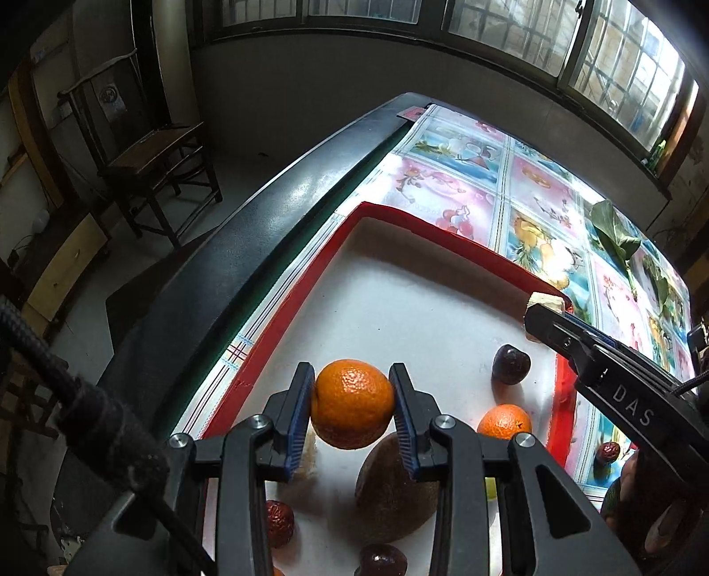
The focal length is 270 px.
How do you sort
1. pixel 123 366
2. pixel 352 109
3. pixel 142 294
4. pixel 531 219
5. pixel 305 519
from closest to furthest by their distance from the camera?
pixel 305 519
pixel 123 366
pixel 531 219
pixel 142 294
pixel 352 109

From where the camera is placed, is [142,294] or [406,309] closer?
[406,309]

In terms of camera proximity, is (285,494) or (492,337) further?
(492,337)

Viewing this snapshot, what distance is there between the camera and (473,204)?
10.31 inches

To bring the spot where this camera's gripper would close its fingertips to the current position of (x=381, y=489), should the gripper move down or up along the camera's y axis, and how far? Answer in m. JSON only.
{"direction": "down", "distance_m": 0.047}

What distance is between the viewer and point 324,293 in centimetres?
18.3

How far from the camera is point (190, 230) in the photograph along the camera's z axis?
114.8 centimetres

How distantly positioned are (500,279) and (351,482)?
181 mm

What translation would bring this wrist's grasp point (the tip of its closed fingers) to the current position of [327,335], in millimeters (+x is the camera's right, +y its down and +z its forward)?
(-15, -13, 40)

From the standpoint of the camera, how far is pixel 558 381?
156mm

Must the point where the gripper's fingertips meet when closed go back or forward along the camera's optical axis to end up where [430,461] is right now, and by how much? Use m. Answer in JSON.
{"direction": "back", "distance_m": 0.066}

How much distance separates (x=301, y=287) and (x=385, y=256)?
0.238 ft

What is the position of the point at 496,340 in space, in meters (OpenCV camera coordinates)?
(0.106, 0.030, 0.178)

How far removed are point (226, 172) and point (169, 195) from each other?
1.254 ft

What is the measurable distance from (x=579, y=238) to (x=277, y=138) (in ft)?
4.913

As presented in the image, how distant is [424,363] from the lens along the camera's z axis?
0.167 meters

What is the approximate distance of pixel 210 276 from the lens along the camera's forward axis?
7.13 inches

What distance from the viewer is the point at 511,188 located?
295 millimetres

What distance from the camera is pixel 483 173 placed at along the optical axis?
0.303 m

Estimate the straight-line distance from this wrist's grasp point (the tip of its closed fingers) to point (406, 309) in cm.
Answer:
7.2

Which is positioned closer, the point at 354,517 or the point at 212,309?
the point at 354,517

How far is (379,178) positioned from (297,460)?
10.50 inches

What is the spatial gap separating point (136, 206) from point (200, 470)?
166.0cm

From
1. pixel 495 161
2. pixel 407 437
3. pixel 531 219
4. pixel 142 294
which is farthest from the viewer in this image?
pixel 142 294

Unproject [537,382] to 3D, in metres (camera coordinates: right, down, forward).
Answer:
(0.139, 0.061, 0.164)

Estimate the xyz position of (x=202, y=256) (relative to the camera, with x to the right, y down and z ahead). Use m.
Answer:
(-0.117, -0.034, 0.190)

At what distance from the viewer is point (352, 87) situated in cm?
94.4
